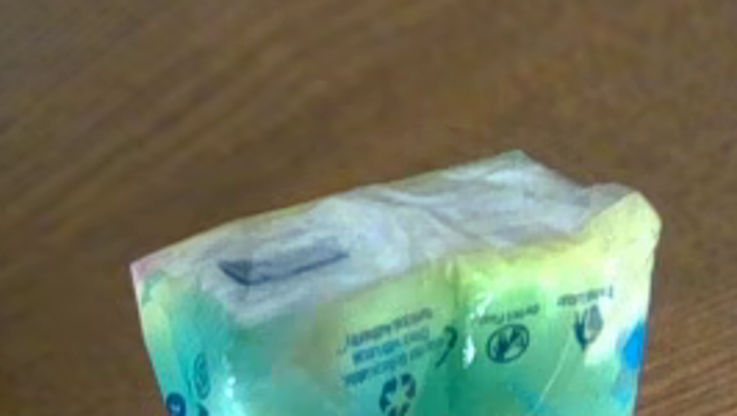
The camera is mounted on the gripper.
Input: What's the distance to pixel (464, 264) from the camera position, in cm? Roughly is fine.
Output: 9cm
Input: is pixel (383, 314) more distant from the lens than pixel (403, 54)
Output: No
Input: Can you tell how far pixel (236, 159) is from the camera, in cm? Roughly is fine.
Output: 22cm
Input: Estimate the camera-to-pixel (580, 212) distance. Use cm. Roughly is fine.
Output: 9cm
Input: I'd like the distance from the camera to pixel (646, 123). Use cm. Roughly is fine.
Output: 19cm
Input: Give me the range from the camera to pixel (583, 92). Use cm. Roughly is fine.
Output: 19cm
